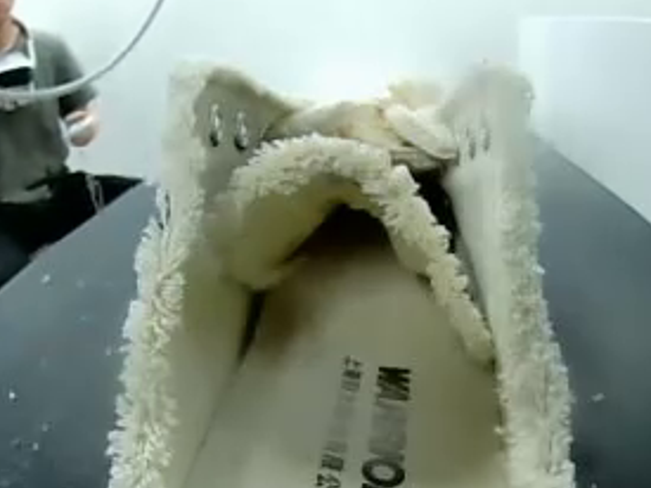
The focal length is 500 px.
Question: Let me know the depth of the spot at (415, 58).
Answer: around 1.39 m

Question: Farther one, the spot at (453, 363) or the spot at (500, 50)?
Answer: the spot at (500, 50)

Question: How much extra depth does the spot at (439, 247) have over the spot at (304, 467)?
Answer: around 0.02 m

Question: Range to the spot at (387, 58)?
Answer: around 1.41 m

Question: What is the depth value of the spot at (332, 67)?
Answer: around 1.44 m

